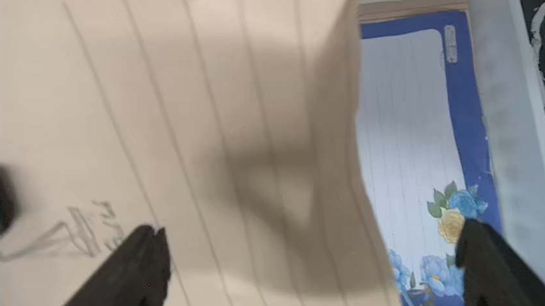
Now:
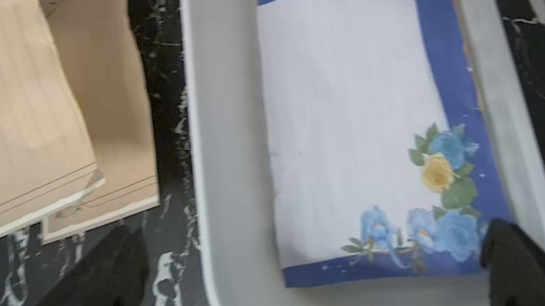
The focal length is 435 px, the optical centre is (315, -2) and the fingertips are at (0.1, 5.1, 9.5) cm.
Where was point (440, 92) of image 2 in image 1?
[460, 155]
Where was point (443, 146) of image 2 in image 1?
[460, 202]
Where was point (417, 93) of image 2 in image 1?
[439, 153]
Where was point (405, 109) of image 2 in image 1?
[427, 165]
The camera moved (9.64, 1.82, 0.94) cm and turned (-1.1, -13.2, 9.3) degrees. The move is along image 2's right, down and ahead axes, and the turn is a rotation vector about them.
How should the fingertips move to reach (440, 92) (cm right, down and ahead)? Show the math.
In image 1: (460, 155)
Lens distortion: small
Without the rotation = (460, 155) rotated by (1.1, 13.2, -9.3) degrees = (608, 127)
Disparity in x = 608 - 440 = 168 px
Pixels from centre = 608 - 315 = 293 px
Depth = (focal length * move right - pixels from centre * move ahead) / disparity = (435 * 9.64 - 293 * 0.94) / 168 = (4193.4 - 275.42) / 168 = 3917.98 / 168 = 23.3 cm
Right of the camera ≈ 6.7 cm
Down from the camera ≈ 4.7 cm
Offset = (right, down, depth) - fingertips = (6.7, 4.7, 23.3) - (0.1, 5.1, 9.5) = (6.6, -0.4, 13.8) cm
Between the fingers? no
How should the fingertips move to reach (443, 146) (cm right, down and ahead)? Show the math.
In image 1: (460, 202)
Lens distortion: small
Without the rotation = (460, 202) rotated by (1.1, 13.2, -9.3) degrees = (617, 179)
Disparity in x = 617 - 443 = 174 px
Pixels from centre = 617 - 315 = 302 px
Depth = (focal length * move right - pixels from centre * move ahead) / disparity = (435 * 9.64 - 302 * 0.94) / 174 = (4193.4 - 283.88) / 174 = 3909.52 / 174 = 22.5 cm
Right of the camera ≈ 6.7 cm
Down from the camera ≈ 7.1 cm
Offset = (right, down, depth) - fingertips = (6.7, 7.1, 22.5) - (0.1, 5.1, 9.5) = (6.6, 2.0, 13.0) cm
Between the fingers? no
